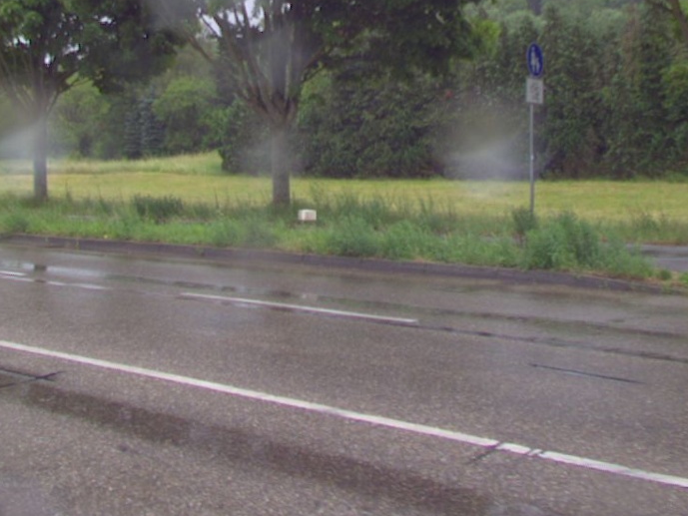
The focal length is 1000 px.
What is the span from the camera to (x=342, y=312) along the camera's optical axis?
14200 millimetres

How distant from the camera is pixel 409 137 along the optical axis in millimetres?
55670

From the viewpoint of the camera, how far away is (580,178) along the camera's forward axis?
4957 centimetres

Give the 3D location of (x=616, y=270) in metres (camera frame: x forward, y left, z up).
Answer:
(12.03, -3.16, -0.12)

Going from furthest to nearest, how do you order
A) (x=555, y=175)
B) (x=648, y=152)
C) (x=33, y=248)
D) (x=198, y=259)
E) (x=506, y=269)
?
(x=555, y=175) > (x=648, y=152) > (x=33, y=248) > (x=198, y=259) > (x=506, y=269)

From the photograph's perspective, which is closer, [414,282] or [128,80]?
[414,282]

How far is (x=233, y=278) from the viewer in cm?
1272

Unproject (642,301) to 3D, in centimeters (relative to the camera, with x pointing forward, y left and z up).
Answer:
(1176, -337, -45)

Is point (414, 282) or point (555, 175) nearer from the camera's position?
point (414, 282)

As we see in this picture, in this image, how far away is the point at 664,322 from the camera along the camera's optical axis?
1184cm

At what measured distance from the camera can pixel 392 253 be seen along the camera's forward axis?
44.5ft

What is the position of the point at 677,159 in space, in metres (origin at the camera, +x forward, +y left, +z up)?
(45.78, -14.84, 4.41)

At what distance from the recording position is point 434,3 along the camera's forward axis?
1993cm

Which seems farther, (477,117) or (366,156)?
(366,156)

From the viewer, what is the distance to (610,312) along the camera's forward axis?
1218 cm

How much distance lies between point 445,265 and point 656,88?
126 ft

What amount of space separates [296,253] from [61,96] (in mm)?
17141

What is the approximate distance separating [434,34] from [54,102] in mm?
13639

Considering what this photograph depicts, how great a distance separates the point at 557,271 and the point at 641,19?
132 feet

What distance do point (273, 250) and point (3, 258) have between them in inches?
272

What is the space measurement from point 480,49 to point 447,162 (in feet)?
111

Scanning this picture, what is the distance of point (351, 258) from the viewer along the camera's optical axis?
1388cm

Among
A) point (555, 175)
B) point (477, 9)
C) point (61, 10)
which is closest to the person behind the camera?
point (477, 9)
